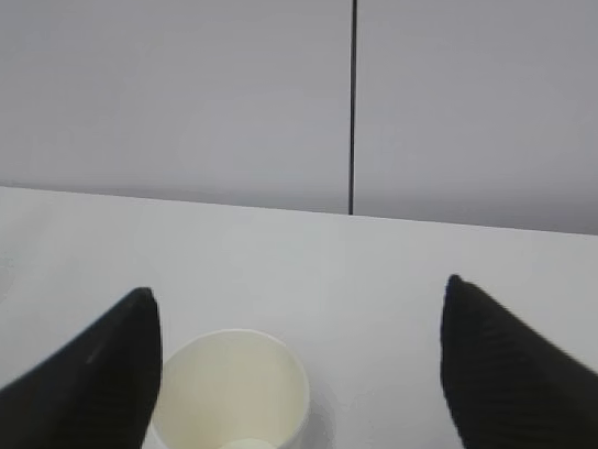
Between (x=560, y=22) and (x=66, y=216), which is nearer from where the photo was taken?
(x=560, y=22)

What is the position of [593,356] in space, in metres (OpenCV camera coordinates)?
(0.197, 0.088, 0.365)

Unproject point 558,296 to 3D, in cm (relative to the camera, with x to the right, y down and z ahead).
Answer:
(19.6, 5.4, 41.0)

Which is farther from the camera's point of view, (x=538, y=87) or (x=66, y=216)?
(x=66, y=216)

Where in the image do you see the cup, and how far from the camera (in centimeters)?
(281, 405), 28.6 centimeters

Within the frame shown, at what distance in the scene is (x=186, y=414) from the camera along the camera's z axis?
0.279 meters

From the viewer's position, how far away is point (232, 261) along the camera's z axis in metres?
0.458

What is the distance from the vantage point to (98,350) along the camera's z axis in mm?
91

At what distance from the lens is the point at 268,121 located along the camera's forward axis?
0.474 metres

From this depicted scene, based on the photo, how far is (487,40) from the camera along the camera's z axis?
0.402 m

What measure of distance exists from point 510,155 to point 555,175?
4.5 cm

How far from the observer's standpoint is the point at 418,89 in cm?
43.4

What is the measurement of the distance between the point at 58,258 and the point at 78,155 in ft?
0.380

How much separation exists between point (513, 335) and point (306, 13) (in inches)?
14.50

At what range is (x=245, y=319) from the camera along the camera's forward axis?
40.5 cm

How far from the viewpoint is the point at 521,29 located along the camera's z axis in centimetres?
39.4

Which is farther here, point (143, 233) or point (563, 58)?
point (143, 233)

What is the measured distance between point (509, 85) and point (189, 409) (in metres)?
0.333
